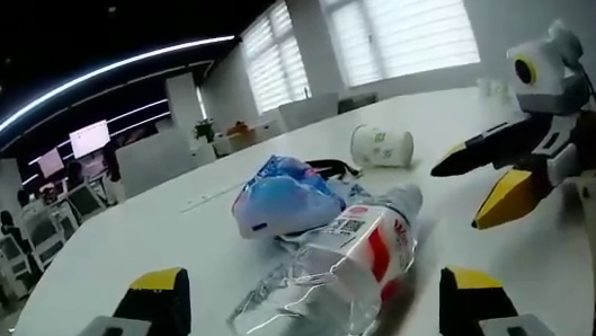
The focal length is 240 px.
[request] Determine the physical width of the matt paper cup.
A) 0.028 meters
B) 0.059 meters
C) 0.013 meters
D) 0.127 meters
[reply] B)
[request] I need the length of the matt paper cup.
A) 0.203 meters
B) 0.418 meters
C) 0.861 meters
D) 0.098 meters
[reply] D)
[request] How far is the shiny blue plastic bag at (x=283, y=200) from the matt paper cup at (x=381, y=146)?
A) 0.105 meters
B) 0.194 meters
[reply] B)
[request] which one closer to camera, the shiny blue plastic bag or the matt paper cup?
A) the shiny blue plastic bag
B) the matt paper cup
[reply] A)
